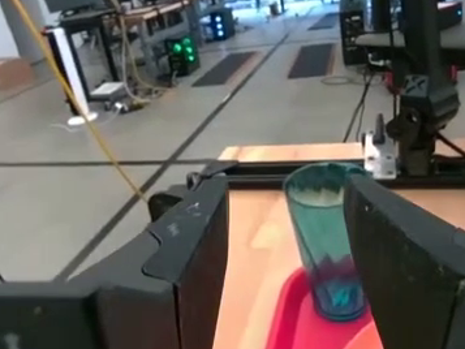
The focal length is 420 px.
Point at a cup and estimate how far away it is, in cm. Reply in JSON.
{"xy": [314, 184], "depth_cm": 47.3}
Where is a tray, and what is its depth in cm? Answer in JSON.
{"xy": [305, 337], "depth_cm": 45.0}
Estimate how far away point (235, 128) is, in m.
3.455
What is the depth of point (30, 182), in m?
3.123
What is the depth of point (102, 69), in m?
5.249
